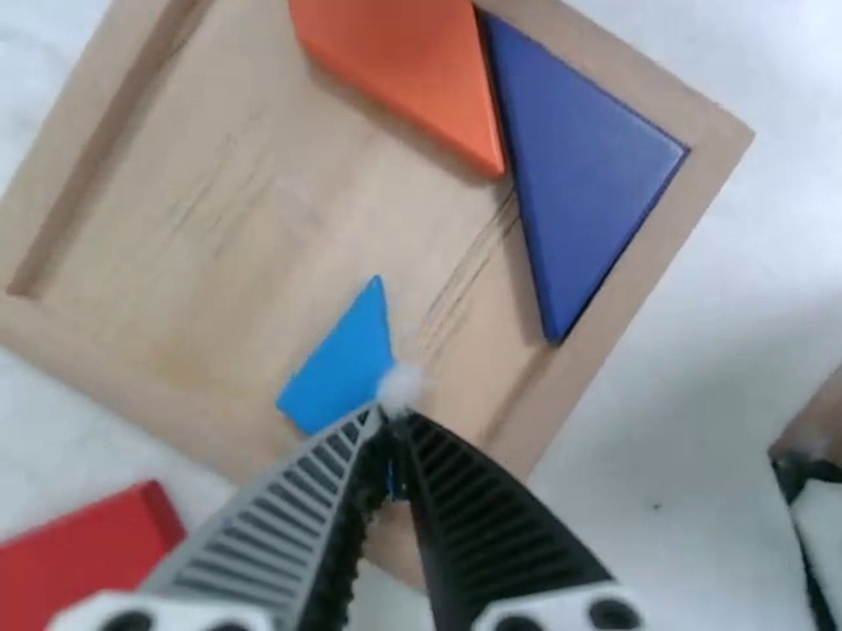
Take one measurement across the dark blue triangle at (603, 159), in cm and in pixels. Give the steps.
Actual size ≈ 3.4 cm
Edge pixels: (514, 178), (681, 143)
Size in the image = sqrt((681 - 514)^2 + (178 - 143)^2) = 171 px
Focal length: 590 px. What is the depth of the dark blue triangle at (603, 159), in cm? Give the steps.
Distance = focal length * actual size / size in the image = 590 * 3.4 / 171 = 11.7 cm
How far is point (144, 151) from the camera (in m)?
0.126
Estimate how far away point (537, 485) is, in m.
0.132
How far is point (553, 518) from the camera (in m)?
0.092
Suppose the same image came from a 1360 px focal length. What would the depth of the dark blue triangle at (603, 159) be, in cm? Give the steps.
Distance = focal length * actual size / size in the image = 1360 * 3.4 / 171 = 27.0 cm
